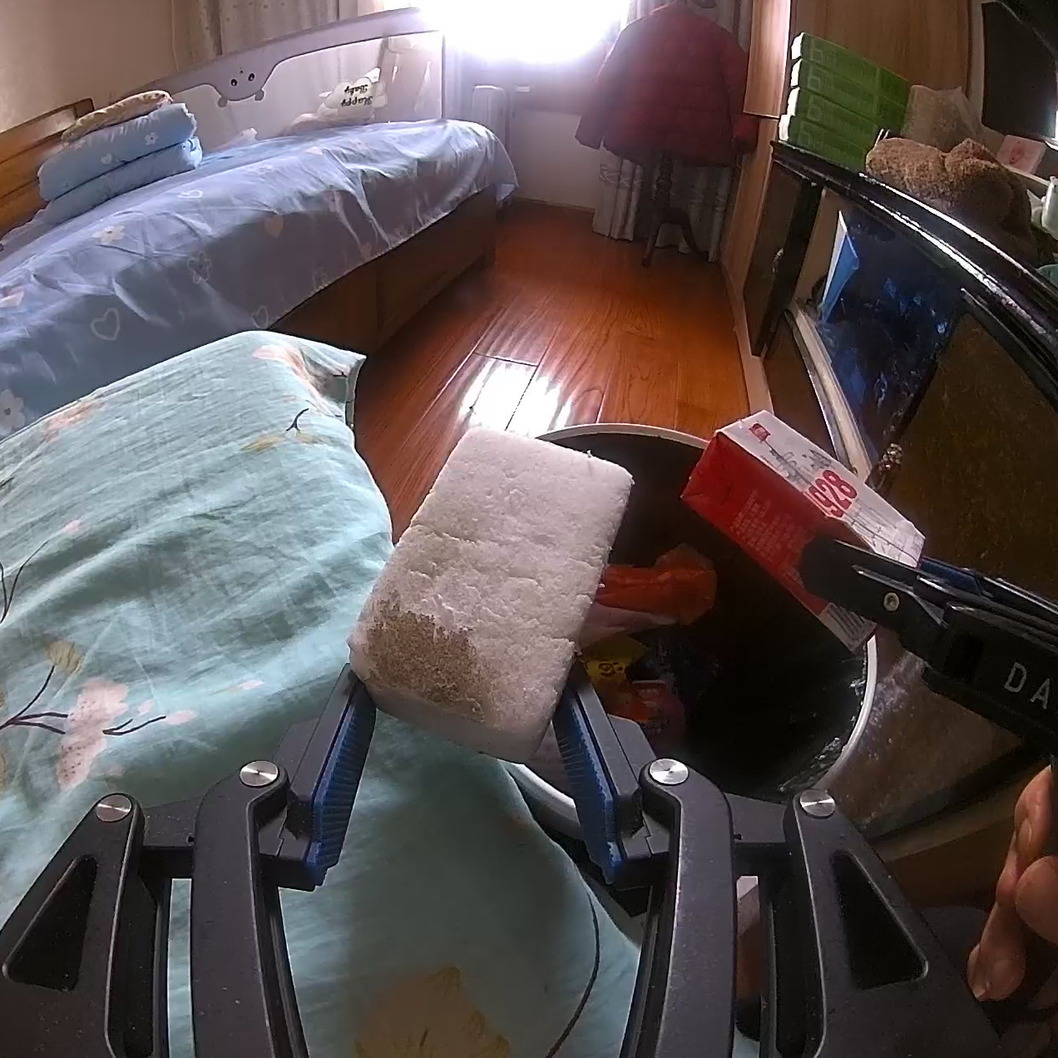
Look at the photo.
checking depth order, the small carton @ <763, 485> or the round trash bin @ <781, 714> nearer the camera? small carton
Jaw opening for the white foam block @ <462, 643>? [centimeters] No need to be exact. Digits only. 4
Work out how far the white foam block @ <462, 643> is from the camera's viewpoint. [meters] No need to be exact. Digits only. 0.10
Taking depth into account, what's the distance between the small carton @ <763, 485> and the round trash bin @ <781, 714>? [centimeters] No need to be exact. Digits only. 13
